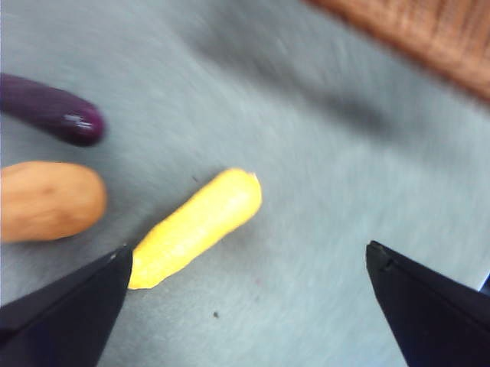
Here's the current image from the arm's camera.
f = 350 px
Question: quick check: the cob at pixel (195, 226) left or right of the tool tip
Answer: left

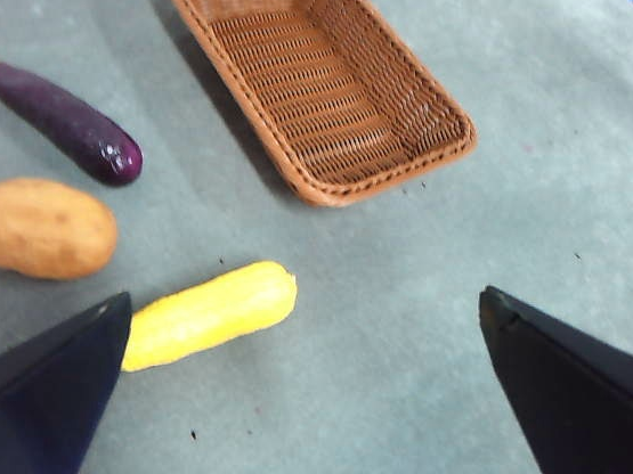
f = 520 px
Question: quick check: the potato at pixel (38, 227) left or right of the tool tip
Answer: left

